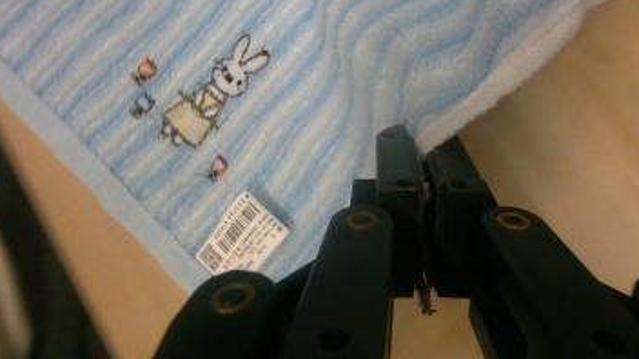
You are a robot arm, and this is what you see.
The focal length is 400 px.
Check whether the barcode label seen at (249, 234) measures more than 2 centimeters from side to side. Answer yes or no.
Yes.
What's the straight distance from the barcode label seen at (249, 234) over to the stitched rabbit seen at (189, 118)?
Around 6.1 centimeters.
